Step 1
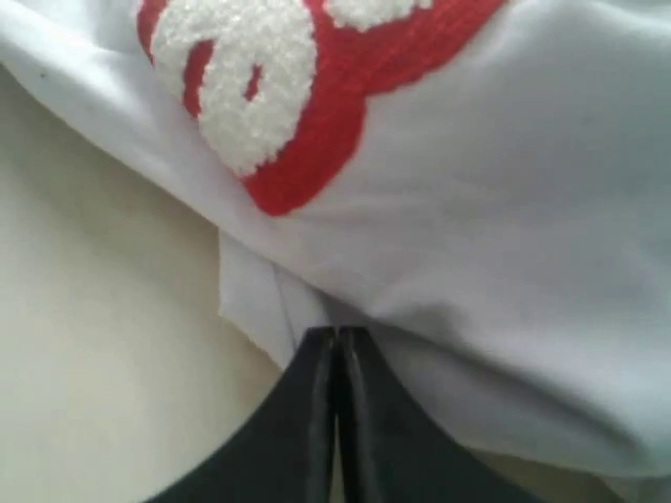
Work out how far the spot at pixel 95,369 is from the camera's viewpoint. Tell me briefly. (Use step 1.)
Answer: Close to 121 millimetres.
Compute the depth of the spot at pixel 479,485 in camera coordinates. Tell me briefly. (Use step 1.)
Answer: That's 61 millimetres.
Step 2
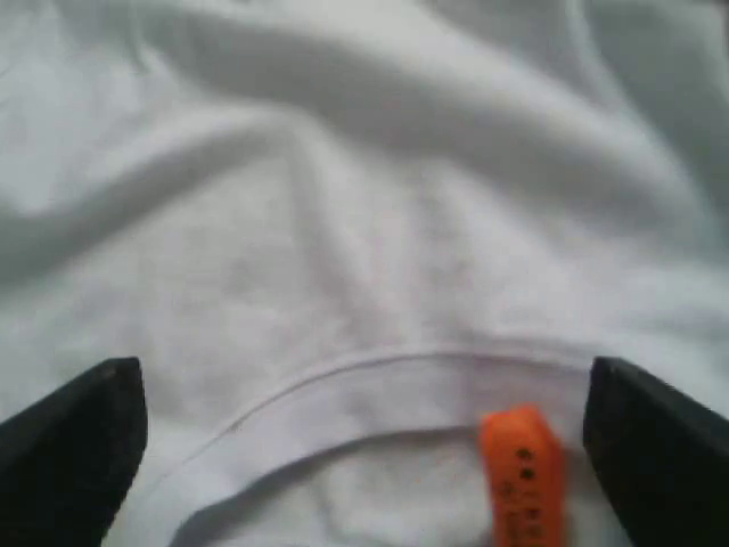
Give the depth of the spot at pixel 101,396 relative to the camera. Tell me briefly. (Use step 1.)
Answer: Estimated at 119 millimetres.
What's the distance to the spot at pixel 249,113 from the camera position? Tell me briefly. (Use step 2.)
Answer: That's 173 millimetres.
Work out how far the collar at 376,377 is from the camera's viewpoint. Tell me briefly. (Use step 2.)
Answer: The depth is 159 millimetres.
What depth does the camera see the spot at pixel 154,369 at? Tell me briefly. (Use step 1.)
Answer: 122 millimetres, roughly.
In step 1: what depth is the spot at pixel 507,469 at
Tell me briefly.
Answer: Around 123 millimetres.
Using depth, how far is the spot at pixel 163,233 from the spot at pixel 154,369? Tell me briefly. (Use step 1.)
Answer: About 35 millimetres, straight-line.
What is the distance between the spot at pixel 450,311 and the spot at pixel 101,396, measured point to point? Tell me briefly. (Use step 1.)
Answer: It's about 81 millimetres.
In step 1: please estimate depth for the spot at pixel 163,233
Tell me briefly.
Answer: Roughly 137 millimetres.
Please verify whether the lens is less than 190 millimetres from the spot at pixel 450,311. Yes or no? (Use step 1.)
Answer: Yes
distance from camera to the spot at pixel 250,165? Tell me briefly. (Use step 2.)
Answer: The depth is 173 millimetres.
